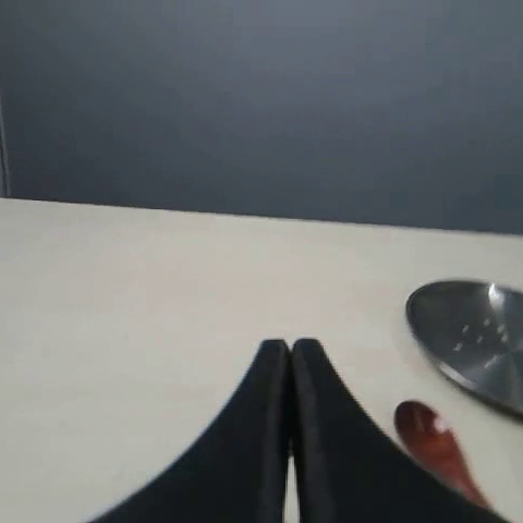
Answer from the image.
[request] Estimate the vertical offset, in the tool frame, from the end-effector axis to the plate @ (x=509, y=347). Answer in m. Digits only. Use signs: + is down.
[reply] 0.203
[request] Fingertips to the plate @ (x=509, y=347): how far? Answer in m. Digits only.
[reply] 0.448
